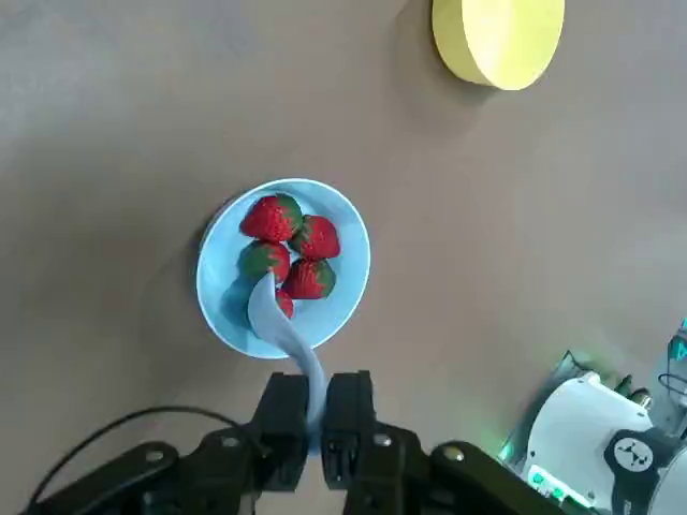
Q: From where this photo was taken, how far away is the blue bowl at pixel (346, 283)? Reply in plain English.
A: Maybe 30.4 cm.
Q: From the spot at (38, 416), how far is the blue bowl at pixel (346, 283)? Reply in plain English.
A: roughly 21.0 cm
Q: Tell me the distance between the spot at (169, 362) and the spot at (620, 432). Reply in plain English.
A: Straight line: 52.6 cm.
Q: Is the distance from the camera to the spot at (420, 193) greater than the distance to the spot at (169, 362)?
A: Yes
Q: Could you figure out which of the spot at (456, 191) and the spot at (38, 416) is farther away? Reply in plain English.
A: The spot at (456, 191) is the farther one.
Q: How far from the spot at (420, 193) is the spot at (236, 100)? Reply in plain English.
A: They're about 17.4 cm apart.
Q: nearer the camera? the spot at (278, 382) or the spot at (236, 100)
Reply in plain English.
A: Should be the spot at (278, 382).
Q: I want to know how far the spot at (456, 191) is from the spot at (278, 382). Reply in plain English.
A: That's roughly 30.3 cm.
